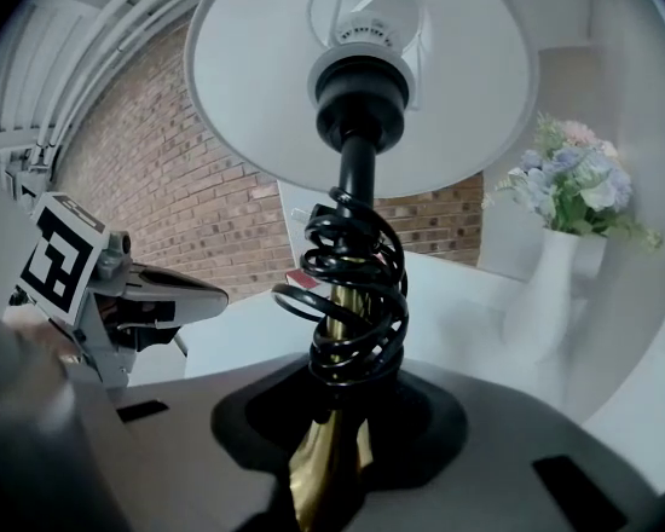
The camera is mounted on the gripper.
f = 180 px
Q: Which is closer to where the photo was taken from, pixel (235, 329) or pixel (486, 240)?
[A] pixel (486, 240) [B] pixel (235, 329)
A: [B]
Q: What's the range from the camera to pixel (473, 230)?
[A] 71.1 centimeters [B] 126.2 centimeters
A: [A]
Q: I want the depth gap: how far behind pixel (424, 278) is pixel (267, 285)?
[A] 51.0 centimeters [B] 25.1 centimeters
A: [A]
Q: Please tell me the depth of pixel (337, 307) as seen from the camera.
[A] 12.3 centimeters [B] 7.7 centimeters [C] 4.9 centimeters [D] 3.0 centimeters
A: [B]
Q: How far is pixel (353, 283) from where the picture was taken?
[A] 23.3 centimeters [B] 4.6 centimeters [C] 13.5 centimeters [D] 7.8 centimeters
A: [D]
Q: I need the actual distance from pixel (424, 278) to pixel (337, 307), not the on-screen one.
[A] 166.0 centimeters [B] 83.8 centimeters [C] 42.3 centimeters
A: [C]
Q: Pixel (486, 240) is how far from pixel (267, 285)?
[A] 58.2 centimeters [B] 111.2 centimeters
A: [B]
